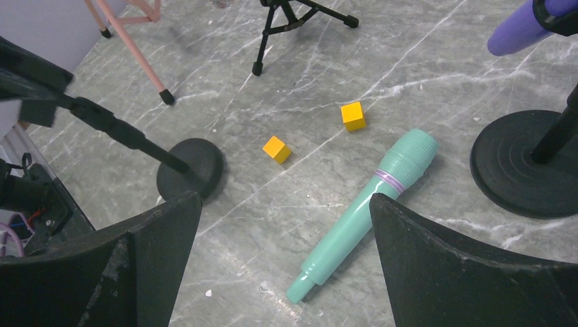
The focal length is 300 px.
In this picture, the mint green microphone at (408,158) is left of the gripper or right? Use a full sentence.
The mint green microphone at (408,158) is positioned to the gripper's right.
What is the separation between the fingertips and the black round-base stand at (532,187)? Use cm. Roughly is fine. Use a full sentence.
The black round-base stand at (532,187) lies roughly 27 cm from the fingertips.
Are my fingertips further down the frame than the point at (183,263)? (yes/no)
No.
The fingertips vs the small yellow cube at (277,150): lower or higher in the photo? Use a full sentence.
In the photo, the fingertips appear lower than the small yellow cube at (277,150).
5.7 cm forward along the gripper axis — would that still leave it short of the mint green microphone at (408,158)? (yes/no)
yes
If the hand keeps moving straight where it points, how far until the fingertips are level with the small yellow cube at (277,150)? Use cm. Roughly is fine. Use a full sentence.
Along the gripper's pointing direction, the small yellow cube at (277,150) lies ahead of the fingertips by 18 cm.
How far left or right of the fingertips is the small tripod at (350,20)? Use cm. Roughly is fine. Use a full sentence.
Seen from the wrist camera, the small tripod at (350,20) is offset from the fingertips by 9 cm to the right.
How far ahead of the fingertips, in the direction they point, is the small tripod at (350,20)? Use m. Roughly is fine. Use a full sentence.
For the fingertips to be even with the small tripod at (350,20), the arm must advance 0.37 m.
